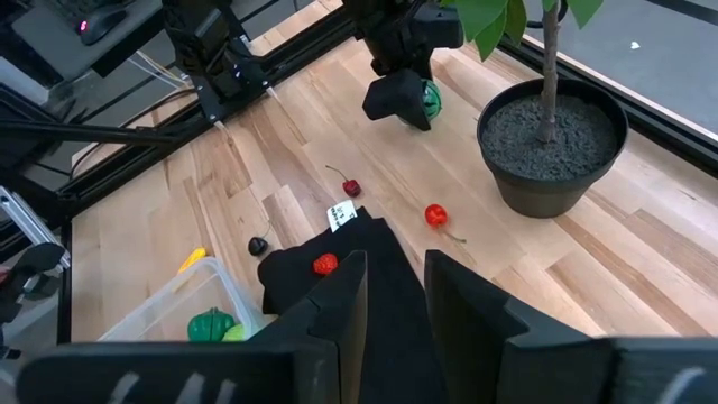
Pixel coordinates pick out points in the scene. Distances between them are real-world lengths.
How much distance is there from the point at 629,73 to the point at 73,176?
6.327ft

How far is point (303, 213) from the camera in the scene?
481mm

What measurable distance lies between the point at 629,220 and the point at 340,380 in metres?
0.392

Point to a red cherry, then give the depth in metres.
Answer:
(436,213), 0.401 metres

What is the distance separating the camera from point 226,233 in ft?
1.654

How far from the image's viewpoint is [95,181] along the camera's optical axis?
648 millimetres

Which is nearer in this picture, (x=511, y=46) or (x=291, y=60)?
(x=511, y=46)

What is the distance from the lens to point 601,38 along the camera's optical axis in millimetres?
1668

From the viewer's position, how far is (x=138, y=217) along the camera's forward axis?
1.902 feet

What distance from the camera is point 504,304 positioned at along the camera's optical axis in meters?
0.070

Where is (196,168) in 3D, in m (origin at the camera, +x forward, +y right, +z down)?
(0.598, -0.281, -0.055)

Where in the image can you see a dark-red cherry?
(350, 186)

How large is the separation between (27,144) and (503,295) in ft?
2.639

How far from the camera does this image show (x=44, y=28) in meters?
0.974

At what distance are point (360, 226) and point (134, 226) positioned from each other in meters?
0.388

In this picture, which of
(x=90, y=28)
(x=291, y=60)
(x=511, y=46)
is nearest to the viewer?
(x=511, y=46)

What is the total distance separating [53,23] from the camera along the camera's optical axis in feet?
3.187

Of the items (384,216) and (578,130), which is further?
(384,216)

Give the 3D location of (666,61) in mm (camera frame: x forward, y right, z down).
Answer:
(1491, 1244, -585)
